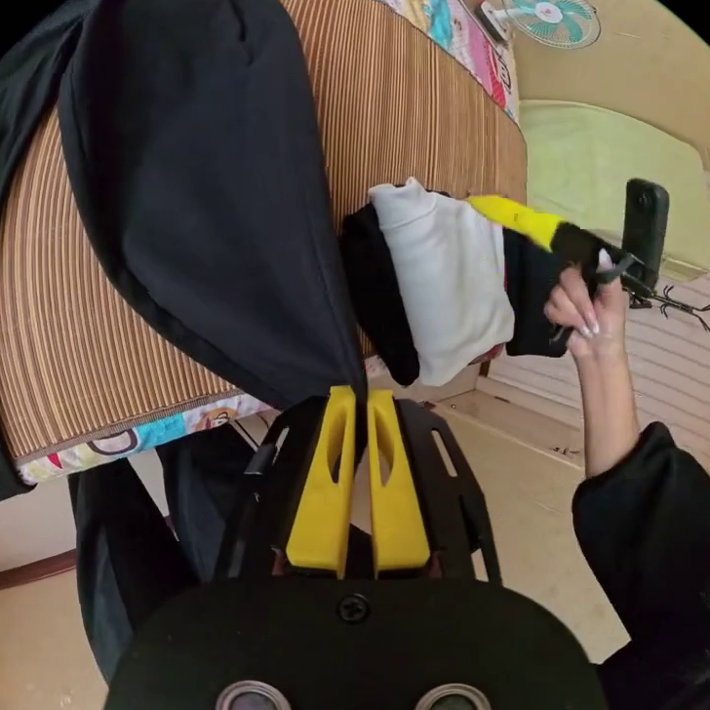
range to the surface at column 417, row 613: 4 centimeters
depth reading for the surface at column 224, row 412: 30 centimeters
nearer of the surface at column 378, row 586 and the surface at column 231, row 405: the surface at column 378, row 586
estimated depth of the surface at column 375, row 587: 4 centimeters
camera-to-surface at column 163, row 407 distance: 25 centimeters
